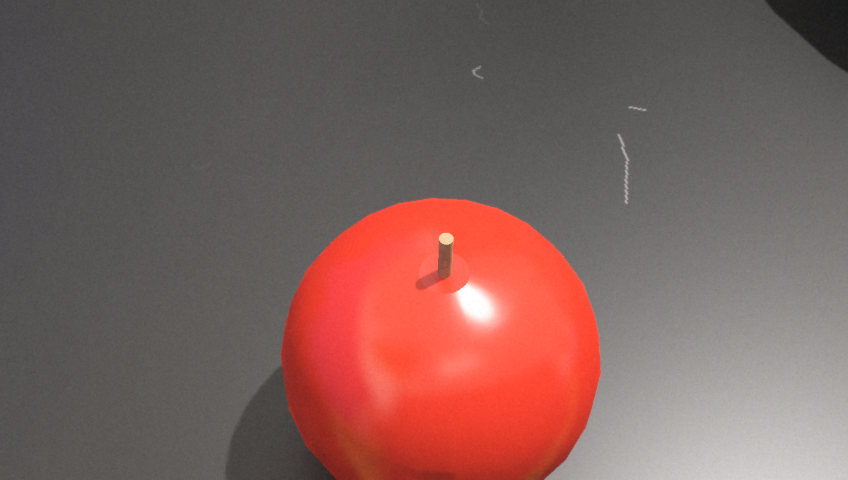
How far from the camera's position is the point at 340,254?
0.19 m

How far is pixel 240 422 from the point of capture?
226 millimetres

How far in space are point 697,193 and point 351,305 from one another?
0.13 meters

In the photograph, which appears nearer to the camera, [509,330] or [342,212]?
[509,330]

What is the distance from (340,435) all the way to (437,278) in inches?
1.31

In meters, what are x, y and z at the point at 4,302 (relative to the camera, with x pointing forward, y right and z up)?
(0.245, -0.103, -0.015)

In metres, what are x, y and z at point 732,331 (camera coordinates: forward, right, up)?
(0.242, 0.075, -0.022)

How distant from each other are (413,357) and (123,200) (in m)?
0.12

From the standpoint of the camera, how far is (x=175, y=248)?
0.837 ft

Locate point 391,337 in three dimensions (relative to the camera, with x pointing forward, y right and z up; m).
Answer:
(0.175, -0.006, -0.017)

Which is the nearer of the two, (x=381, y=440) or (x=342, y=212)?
(x=381, y=440)

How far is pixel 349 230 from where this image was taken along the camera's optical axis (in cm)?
19.8

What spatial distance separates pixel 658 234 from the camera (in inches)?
10.22

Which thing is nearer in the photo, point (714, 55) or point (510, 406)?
point (510, 406)

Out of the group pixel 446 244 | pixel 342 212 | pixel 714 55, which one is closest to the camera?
pixel 446 244

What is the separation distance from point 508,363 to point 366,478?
0.03m

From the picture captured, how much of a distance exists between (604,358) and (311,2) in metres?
0.15

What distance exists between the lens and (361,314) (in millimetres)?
178

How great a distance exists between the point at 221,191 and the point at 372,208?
0.04m

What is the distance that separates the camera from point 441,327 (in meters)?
0.17

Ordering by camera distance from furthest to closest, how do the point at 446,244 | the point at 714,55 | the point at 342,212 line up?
1. the point at 714,55
2. the point at 342,212
3. the point at 446,244

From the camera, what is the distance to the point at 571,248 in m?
0.26

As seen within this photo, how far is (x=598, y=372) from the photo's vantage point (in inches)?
7.67
